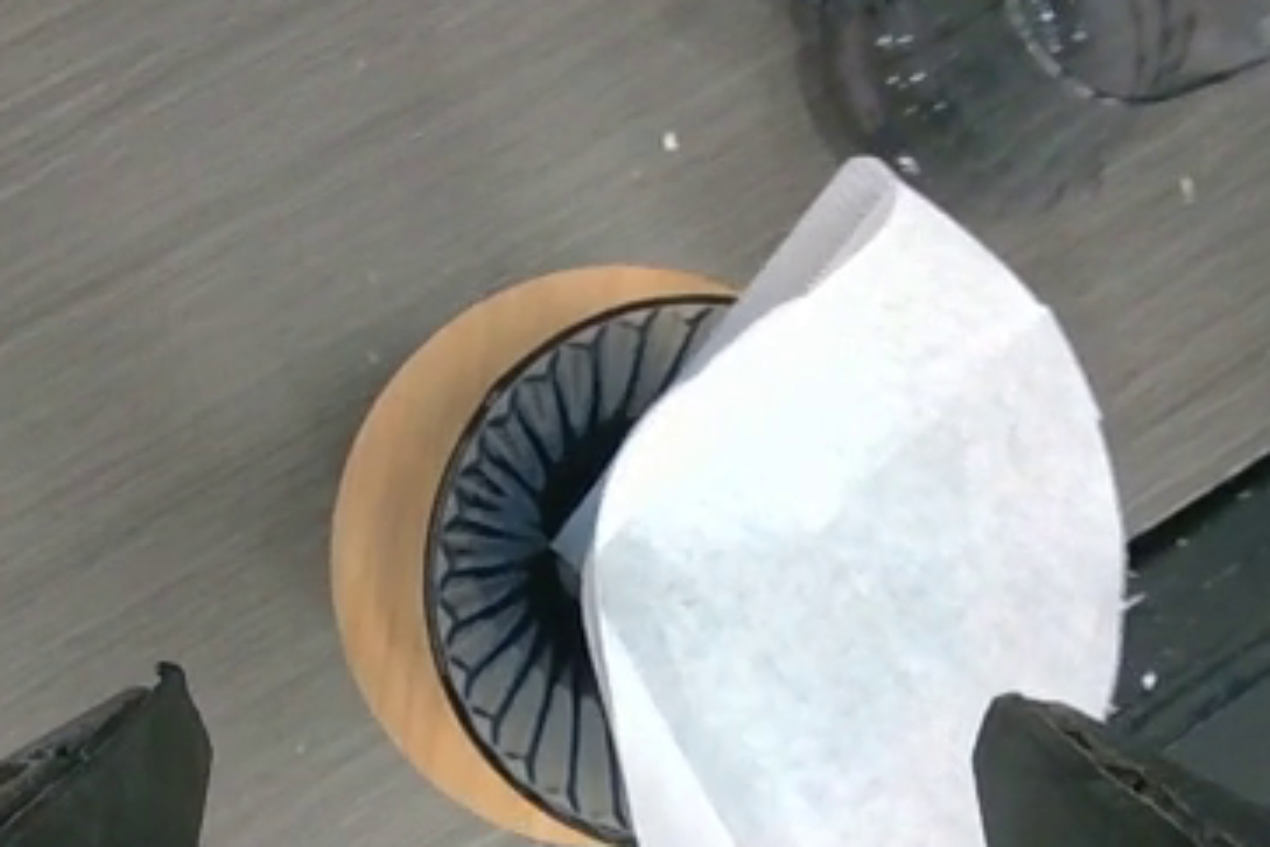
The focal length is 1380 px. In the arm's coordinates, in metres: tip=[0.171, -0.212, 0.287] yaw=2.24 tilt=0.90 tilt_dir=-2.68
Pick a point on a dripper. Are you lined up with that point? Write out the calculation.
Dripper: at (505, 586)
Spot straight below the gripper: (484, 667)
Offset right in the image: about 0.004 m
Offset up in the image: about 0.013 m
Image right, in the arm's axes = (cos(yaw), sin(yaw)) = (cos(2.24), sin(2.24)) = (-0.620, 0.784)
Image up, in the arm's axes = (-sin(yaw), cos(yaw)) = (-0.784, -0.620)
Move = offset right * image right + offset up * image up = 0.004 * (-0.620, 0.784) + 0.013 * (-0.784, -0.620) = (-0.013, -0.005) m
Target = tip + move = (0.171, -0.212) + (-0.013, -0.005) = (0.158, -0.217) m
Length of the move = sqrt((-0.013)^2 + (-0.005)^2) = 0.014 m
Lined up (within 0.02 m)? 0.014 < 0.02, so yes
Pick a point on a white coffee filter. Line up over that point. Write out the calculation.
White coffee filter: at (872, 586)
Spot straight below the gripper: (484, 667)
Offset right in the image: about 0.053 m
Offset up in the image: about 0.014 m
Image right, in the arm's axes = (cos(yaw), sin(yaw)) = (cos(2.24), sin(2.24)) = (-0.620, 0.784)
Image up, in the arm's axes = (-sin(yaw), cos(yaw)) = (-0.784, -0.620)
Move = offset right * image right + offset up * image up = 0.053 * (-0.620, 0.784) + 0.014 * (-0.784, -0.620) = (-0.044, 0.033) m
Target = tip + move = (0.171, -0.212) + (-0.044, 0.033) = (0.127, -0.179) m
Length of the move = sqrt((-0.044)^2 + 0.033^2) = 0.055 m
Lined up before moving (within 0.02 m)? 0.055 >= 0.02, so no
